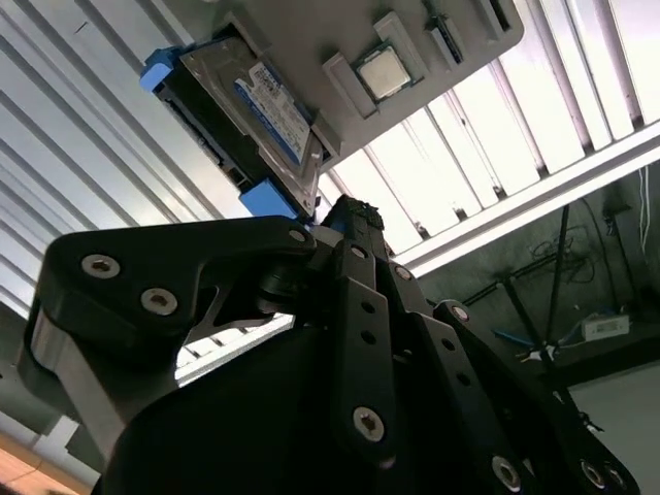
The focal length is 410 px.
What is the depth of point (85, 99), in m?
0.352
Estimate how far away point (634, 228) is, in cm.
130.1
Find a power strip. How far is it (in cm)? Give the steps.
Location: (601, 327)
Opposite edges: (582, 331), (628, 322)
Size in pixels = √((628 - 582)² + (331 - 322)²) = 47 px
True size ≈ 16.1 cm
Distance = focal length · true size / size in pixels = 410 · 16.1 / 47 = 140.4 cm
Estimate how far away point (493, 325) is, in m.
1.529
